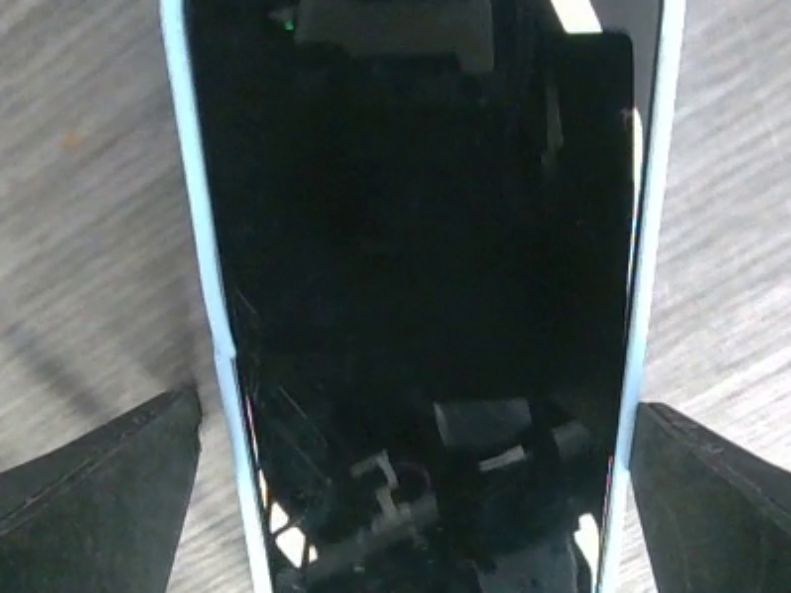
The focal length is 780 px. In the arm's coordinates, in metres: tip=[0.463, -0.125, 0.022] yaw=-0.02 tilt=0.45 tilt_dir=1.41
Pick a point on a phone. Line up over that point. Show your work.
Phone: pixel (423, 84)
Spot straight below the gripper: (408, 414)
Gap right in the image ≈ 0.003 m
Gap up in the image ≈ 0.062 m
Image right, in the arm's axes = (cos(yaw), sin(yaw)) = (cos(-0.02), sin(-0.02)) = (1.000, -0.020)
Image up, in the arm's axes = (-sin(yaw), cos(yaw)) = (0.020, 1.000)
Move = gap right × image right + gap up × image up = 0.003 × (1.000, -0.020) + 0.062 × (0.020, 1.000) = (0.004, 0.062) m
New position = tip + move = (0.463, -0.125) + (0.004, 0.062) = (0.467, -0.063) m
Distance to move = √(0.004² + 0.062²) = 0.062 m
Lined up before the move (within 0.02 m)? 0.062 ≥ 0.02, so no
